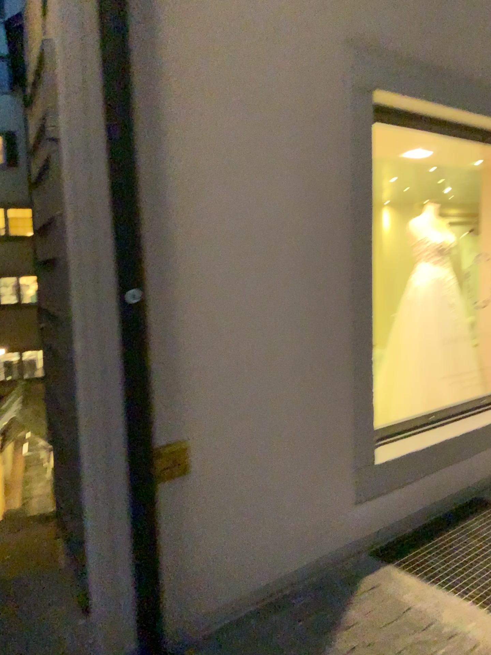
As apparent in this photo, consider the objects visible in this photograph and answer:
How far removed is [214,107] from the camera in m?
1.88

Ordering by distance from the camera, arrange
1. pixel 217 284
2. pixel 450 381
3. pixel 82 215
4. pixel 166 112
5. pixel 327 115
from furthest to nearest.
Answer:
pixel 450 381 → pixel 327 115 → pixel 217 284 → pixel 166 112 → pixel 82 215

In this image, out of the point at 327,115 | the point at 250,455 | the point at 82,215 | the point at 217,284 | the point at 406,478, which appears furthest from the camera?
the point at 406,478

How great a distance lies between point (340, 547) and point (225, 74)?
1999 mm

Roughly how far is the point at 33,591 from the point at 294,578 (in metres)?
1.07

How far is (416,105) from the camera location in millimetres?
2574

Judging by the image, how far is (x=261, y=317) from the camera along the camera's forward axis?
2062mm

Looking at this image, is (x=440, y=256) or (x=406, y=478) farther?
(x=440, y=256)

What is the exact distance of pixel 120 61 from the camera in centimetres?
161

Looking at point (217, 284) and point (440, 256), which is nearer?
point (217, 284)

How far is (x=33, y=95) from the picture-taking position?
260cm

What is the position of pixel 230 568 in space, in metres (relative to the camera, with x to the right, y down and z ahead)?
(-0.05, 0.93, 2.04)

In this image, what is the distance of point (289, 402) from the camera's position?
2168 millimetres

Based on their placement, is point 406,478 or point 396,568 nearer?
point 396,568

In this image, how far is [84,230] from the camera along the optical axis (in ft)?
5.40

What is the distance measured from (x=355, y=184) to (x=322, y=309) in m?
0.57

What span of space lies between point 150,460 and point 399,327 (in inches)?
115

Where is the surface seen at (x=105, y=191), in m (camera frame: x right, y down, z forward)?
(-0.43, -0.39, 1.65)

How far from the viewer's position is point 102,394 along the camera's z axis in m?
1.73

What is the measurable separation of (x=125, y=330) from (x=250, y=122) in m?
0.89

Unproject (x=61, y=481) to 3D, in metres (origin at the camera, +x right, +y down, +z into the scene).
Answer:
(-0.86, 0.75, 2.55)

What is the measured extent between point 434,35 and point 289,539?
2409mm

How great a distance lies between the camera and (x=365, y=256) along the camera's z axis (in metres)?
2.40
